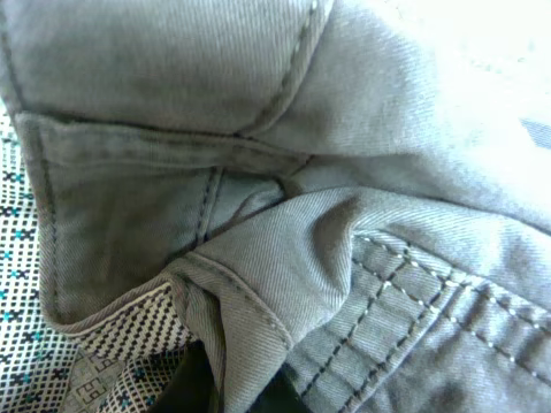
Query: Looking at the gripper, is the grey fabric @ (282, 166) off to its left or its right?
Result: right
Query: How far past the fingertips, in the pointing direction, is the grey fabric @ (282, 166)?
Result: approx. 0.6 inches
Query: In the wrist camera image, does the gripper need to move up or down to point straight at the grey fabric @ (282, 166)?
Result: up
